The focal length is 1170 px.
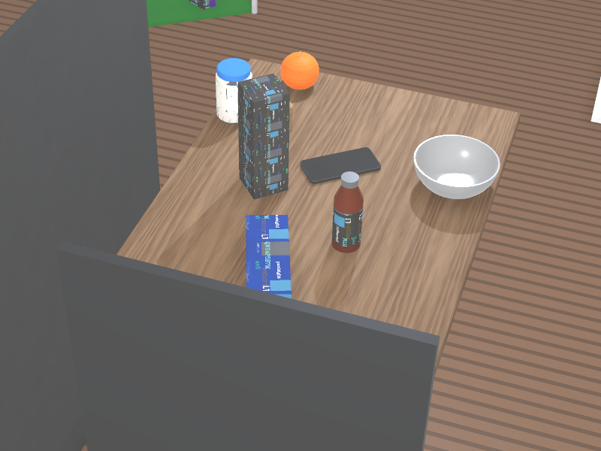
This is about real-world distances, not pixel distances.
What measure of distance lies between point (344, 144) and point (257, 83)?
0.295m

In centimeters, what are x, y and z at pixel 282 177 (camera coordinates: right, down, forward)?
(-3.4, -8.8, 213.2)

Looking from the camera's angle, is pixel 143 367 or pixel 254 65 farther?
pixel 254 65

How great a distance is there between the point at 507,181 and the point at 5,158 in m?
1.867

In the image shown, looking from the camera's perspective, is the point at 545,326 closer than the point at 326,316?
No

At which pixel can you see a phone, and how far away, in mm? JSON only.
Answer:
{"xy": [339, 164], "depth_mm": 2207}

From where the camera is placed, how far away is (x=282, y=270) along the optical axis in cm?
188.4

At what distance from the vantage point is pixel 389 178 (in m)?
2.192

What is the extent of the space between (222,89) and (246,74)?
0.057 meters

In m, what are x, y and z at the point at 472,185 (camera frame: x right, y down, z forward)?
(0.308, -0.072, 2.085)

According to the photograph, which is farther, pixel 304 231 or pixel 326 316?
pixel 304 231

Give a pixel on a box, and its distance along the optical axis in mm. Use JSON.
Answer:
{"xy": [264, 135], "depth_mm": 2052}

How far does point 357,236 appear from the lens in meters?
2.015

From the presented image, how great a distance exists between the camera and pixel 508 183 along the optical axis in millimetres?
3530

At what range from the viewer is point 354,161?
2.217 metres

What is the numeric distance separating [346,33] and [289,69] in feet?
6.065

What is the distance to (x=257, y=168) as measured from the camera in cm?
209.3

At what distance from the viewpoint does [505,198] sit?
11.411 ft

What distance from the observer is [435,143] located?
86.55 inches
